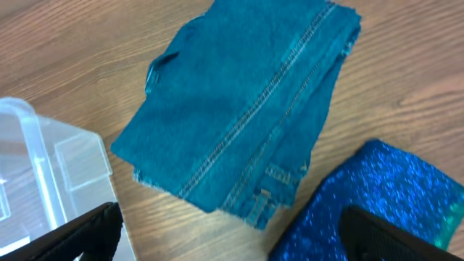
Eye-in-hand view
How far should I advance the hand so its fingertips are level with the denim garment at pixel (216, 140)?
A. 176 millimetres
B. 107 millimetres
A. 176 millimetres
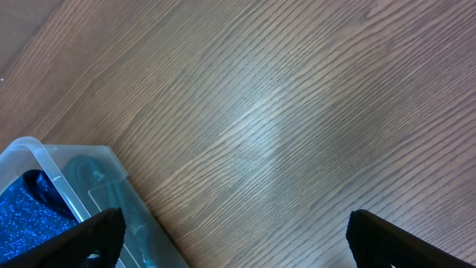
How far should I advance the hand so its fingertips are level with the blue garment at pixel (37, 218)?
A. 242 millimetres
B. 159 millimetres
B. 159 millimetres
